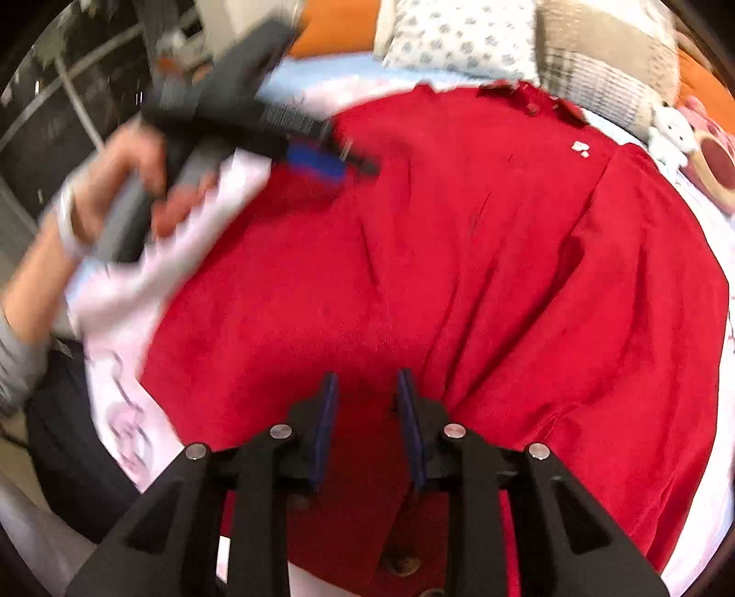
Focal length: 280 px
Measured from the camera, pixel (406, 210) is 17cm away.
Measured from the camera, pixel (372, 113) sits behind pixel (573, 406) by 21cm.
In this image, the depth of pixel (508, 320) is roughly 13cm.
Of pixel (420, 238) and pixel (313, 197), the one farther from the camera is pixel (313, 197).
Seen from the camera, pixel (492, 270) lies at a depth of 14cm.
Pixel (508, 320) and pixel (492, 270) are 3cm apart.
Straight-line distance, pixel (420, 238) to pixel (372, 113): 26cm.
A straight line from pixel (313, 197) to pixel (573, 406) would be 22cm long.
